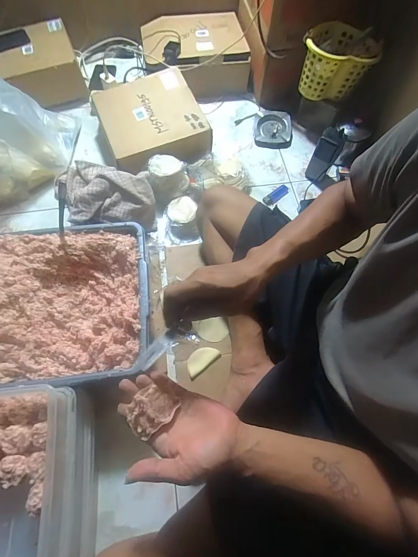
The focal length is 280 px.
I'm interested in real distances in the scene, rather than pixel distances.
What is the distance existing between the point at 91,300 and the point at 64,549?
14.84 inches

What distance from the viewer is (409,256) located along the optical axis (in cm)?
26.0

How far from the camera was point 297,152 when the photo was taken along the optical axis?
838 mm

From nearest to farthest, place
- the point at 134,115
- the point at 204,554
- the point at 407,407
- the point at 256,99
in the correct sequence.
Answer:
the point at 407,407
the point at 204,554
the point at 134,115
the point at 256,99

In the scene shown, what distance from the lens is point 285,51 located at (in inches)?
30.58

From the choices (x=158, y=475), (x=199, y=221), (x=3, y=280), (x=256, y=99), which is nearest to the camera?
(x=158, y=475)

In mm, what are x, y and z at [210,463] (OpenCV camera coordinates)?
(2, 203, 305)

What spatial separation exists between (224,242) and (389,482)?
44.6 centimetres

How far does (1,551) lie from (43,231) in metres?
0.500

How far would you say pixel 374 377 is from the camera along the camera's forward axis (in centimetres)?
31.8

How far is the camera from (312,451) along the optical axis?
13.93 inches

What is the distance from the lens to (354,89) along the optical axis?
0.748 m

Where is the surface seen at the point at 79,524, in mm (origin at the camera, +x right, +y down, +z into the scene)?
(-188, 357, 403)

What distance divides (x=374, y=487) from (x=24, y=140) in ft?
3.232

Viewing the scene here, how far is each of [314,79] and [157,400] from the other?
836 millimetres

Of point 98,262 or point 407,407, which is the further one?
point 98,262

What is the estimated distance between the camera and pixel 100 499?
1.623ft

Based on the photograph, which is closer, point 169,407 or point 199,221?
point 169,407

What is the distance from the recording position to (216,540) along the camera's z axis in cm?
42.4

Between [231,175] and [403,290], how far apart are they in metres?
0.555

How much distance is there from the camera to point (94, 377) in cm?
45.1

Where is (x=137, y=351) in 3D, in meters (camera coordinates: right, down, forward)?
(-0.122, 0.125, 0.478)

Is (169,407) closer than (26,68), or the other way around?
(169,407)
